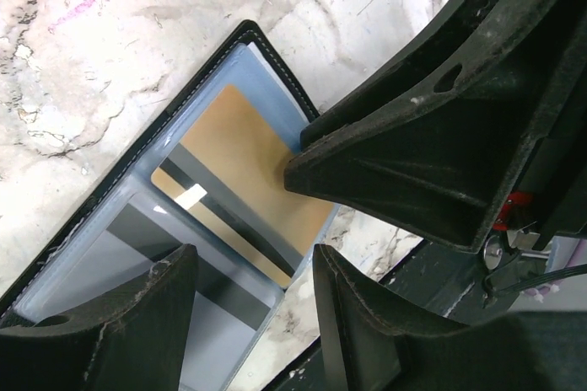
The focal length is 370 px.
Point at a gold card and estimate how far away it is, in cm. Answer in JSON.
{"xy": [219, 174], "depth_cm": 15.7}
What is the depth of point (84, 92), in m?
0.134
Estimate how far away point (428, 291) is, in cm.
27.0
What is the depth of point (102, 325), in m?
0.069
